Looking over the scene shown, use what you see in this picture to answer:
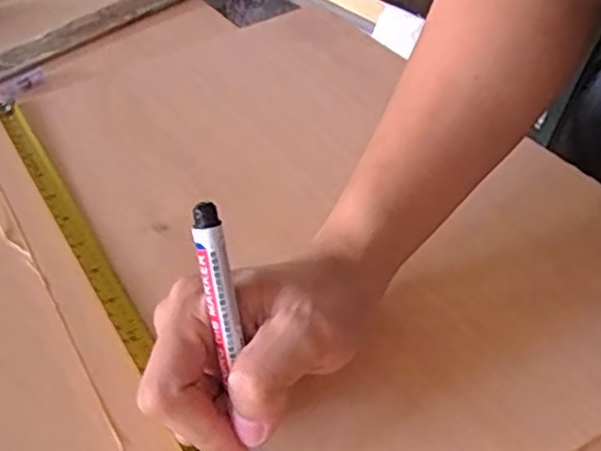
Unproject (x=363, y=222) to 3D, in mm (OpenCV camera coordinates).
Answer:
(28, -2, 319)

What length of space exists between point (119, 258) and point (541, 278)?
230 mm

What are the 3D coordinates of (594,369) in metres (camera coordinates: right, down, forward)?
(0.136, 0.068, 0.340)

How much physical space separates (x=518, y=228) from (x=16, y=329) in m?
0.289

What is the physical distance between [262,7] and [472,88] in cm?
193.5

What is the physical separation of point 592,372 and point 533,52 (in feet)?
0.527

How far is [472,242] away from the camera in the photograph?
395 millimetres

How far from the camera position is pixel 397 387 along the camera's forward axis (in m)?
0.326

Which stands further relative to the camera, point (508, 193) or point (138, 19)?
point (138, 19)

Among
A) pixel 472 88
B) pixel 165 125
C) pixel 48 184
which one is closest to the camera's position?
pixel 472 88

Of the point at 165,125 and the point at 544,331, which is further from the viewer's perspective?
the point at 165,125

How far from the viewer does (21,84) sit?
0.513m

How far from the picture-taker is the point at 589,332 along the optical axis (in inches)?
13.97

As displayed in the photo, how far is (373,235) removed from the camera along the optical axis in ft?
1.036

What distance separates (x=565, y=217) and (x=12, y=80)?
1.361 ft

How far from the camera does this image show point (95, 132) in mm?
473

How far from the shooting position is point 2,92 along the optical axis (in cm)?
50.6

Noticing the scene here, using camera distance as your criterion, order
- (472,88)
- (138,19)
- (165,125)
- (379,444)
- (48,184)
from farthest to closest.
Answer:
(138,19) > (165,125) > (48,184) > (472,88) > (379,444)

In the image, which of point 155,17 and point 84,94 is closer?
point 84,94

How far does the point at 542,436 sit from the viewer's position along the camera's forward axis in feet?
1.030

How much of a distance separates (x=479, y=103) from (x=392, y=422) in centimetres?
16.1

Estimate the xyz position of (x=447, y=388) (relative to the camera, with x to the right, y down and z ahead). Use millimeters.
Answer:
(67, 76, 327)

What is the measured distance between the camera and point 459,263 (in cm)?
38.2
